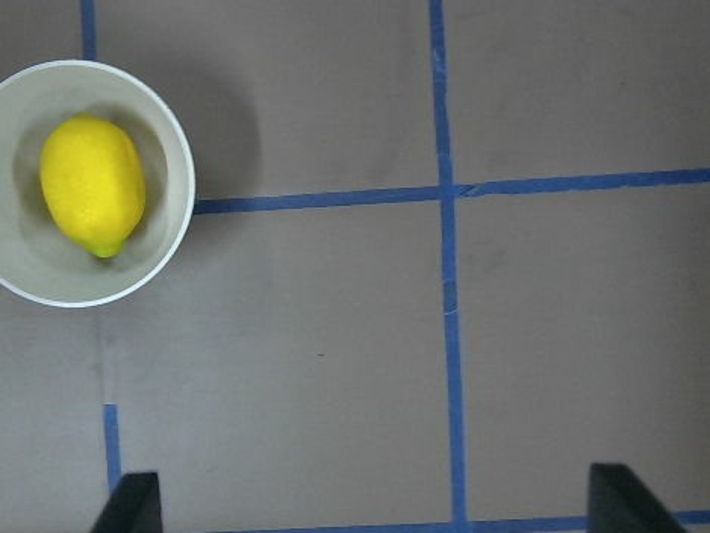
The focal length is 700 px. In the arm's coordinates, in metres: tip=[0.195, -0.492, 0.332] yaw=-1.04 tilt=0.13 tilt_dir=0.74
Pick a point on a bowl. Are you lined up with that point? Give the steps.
Bowl: at (9, 233)
Going straight down, the gripper lands at: (353, 324)
Offset right in the picture: about -0.228 m
Offset up in the picture: about 0.070 m
Picture right, in the arm's axes = (cos(yaw), sin(yaw)) = (cos(-1.04), sin(-1.04)) = (0.506, -0.862)
Picture up, in the arm's axes = (-sin(yaw), cos(yaw)) = (0.862, 0.506)
Move = offset right * picture right + offset up * picture up = -0.228 * (0.506, -0.862) + 0.070 * (0.862, 0.506) = (-0.055, 0.232) m
New position = tip + move = (0.195, -0.492) + (-0.055, 0.232) = (0.140, -0.260) m
Distance to move = sqrt((-0.055)^2 + 0.232^2) = 0.238 m
Lined up (within 0.02 m)? 0.238 >= 0.02, so no
